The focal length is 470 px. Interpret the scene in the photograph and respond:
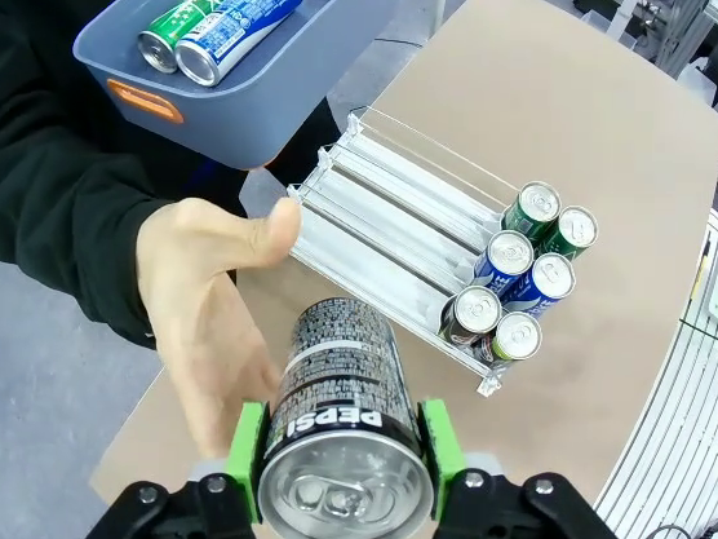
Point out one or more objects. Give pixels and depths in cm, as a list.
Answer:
- black Pepsi can (340, 367): 13.9 cm

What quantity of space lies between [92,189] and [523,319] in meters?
0.426

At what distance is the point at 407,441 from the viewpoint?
114 millimetres

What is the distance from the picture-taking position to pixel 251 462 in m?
0.114

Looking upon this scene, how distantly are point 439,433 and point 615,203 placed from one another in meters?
0.679

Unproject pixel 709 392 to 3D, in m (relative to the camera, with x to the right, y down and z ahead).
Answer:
(0.671, 0.229, 0.684)

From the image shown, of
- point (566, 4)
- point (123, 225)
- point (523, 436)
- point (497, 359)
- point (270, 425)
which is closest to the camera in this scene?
point (270, 425)

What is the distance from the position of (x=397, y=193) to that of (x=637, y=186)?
410 millimetres

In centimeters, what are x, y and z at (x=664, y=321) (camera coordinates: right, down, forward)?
(46.7, 7.6, 60.1)

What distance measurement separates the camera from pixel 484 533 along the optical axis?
84mm

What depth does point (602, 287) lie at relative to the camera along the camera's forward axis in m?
0.619

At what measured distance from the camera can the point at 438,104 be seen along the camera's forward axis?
718 millimetres

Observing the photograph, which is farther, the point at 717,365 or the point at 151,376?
the point at 151,376

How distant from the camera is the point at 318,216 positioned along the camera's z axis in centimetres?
65.2

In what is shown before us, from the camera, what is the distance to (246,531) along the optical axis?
0.086m

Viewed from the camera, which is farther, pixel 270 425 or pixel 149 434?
pixel 149 434

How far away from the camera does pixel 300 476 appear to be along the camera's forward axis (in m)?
0.113

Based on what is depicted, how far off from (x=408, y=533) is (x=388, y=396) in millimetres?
41
